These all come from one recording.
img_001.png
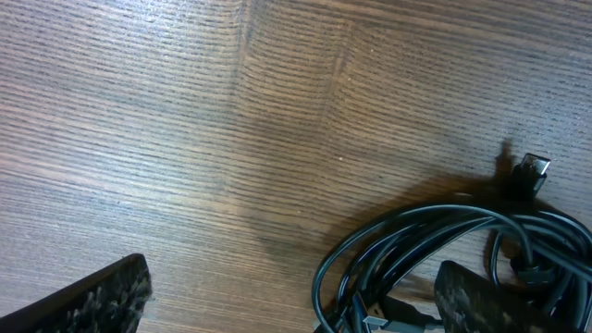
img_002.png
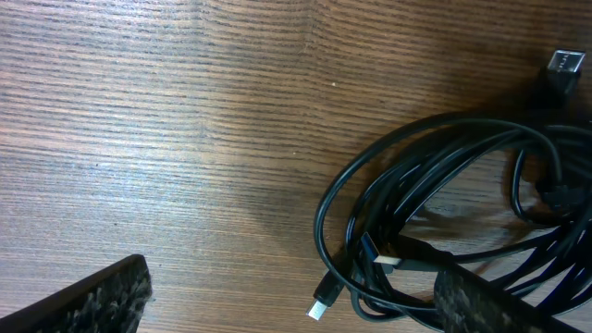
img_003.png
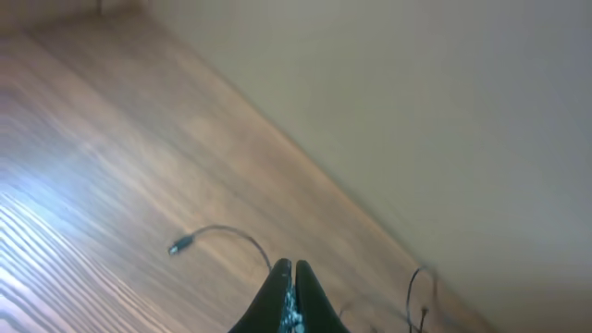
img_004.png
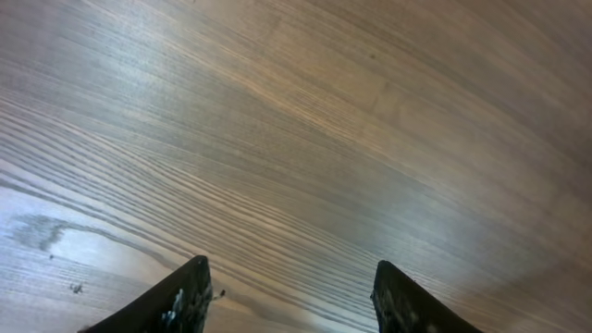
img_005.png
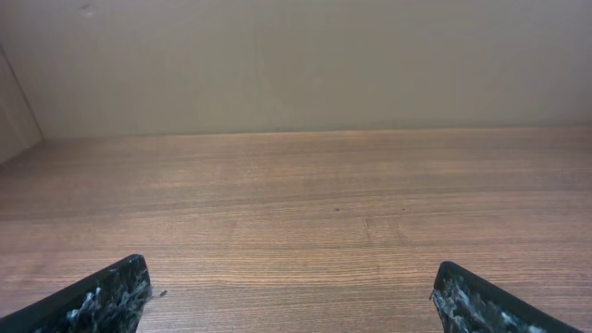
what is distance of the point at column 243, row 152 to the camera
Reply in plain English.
By my estimate, the point at column 243, row 152 is 55.7 cm from the camera.
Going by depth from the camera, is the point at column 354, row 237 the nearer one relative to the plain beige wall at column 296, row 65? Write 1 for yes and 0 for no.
1
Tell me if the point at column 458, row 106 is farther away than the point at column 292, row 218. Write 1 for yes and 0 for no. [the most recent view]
1
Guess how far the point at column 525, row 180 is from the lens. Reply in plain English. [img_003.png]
From where the picture was taken, the point at column 525, row 180 is about 63.9 cm away.
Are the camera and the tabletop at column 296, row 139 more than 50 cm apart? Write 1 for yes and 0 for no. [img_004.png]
0
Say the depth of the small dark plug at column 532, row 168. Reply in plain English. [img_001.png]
The camera is separated from the small dark plug at column 532, row 168 by 12.0 cm.
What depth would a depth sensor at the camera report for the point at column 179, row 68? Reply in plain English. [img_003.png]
The point at column 179, row 68 appears at a camera distance of 72.3 cm.
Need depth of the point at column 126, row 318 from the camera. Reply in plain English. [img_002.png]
The camera is separated from the point at column 126, row 318 by 8.4 cm.
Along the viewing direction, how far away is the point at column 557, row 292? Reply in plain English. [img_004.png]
The point at column 557, row 292 lies at roughly 53.8 cm from the camera.
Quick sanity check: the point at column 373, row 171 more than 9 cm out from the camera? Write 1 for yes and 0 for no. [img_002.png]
1
